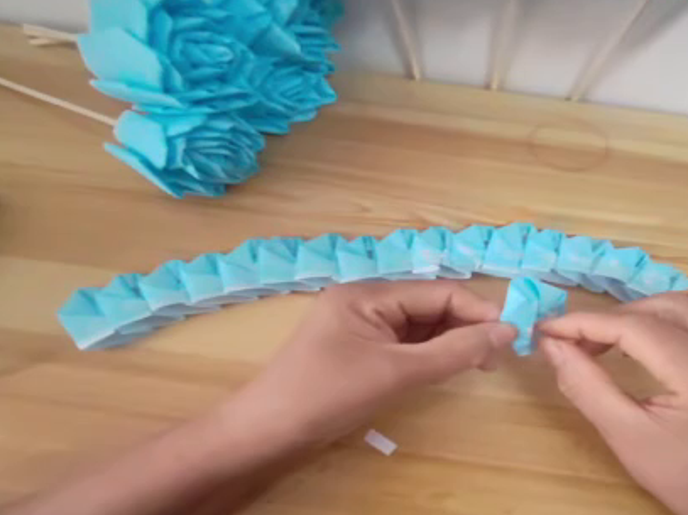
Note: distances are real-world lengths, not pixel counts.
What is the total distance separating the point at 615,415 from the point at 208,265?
8.84 inches

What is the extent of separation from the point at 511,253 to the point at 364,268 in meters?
0.08

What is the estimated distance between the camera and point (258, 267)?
294mm

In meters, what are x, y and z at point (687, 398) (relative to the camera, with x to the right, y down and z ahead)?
(0.111, 0.059, 0.148)

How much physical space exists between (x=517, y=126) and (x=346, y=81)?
0.378ft

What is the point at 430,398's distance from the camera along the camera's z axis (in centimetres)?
26.0

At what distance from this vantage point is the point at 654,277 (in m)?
0.26

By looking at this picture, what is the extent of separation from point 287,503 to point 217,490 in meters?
0.06

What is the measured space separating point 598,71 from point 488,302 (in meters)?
0.23

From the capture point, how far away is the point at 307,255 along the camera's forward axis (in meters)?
0.30

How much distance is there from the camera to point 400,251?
0.961 feet

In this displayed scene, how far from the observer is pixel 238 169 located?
321 mm

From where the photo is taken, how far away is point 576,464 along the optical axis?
226 millimetres

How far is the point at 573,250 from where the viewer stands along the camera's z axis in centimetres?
27.7

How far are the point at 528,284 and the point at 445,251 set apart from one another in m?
0.08

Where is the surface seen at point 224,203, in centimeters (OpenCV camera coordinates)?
(-6.6, -3.8, 33.8)

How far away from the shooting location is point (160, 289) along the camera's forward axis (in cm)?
29.5

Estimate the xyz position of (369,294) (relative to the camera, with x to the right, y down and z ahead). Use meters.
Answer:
(0.010, 0.019, 0.206)
